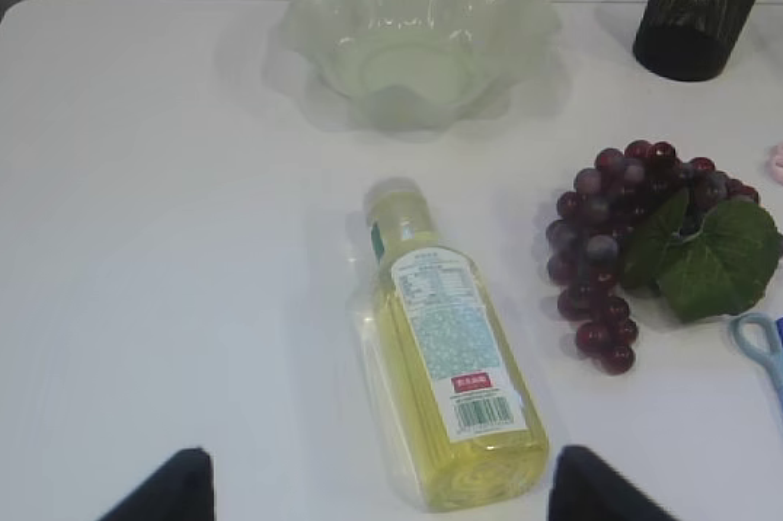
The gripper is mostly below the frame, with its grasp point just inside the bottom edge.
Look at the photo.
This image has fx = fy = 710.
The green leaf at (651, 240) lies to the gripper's right.
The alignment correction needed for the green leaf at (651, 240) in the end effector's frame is 16.7 cm to the right and 4.5 cm down.
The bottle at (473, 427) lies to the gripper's right.
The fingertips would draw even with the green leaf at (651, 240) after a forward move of 32.1 cm.
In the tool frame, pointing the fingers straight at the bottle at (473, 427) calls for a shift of 4.5 cm to the right and 9.5 cm down.
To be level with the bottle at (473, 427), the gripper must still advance 18.4 cm.
